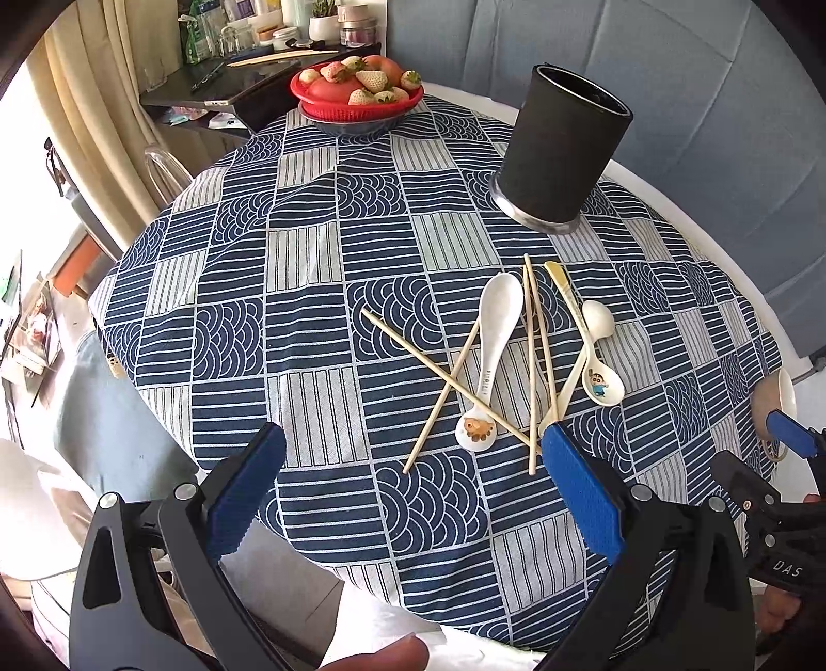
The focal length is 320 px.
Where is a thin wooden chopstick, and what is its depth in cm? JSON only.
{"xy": [371, 318], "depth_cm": 24.3}
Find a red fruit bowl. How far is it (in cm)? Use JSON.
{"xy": [322, 110], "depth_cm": 30.1}
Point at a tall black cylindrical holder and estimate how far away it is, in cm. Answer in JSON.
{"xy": [569, 129], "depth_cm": 20.7}
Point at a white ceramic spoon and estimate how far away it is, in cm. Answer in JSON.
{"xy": [500, 304], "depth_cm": 25.0}
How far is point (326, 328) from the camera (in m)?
0.251
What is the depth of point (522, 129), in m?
0.247
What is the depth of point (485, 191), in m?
0.337
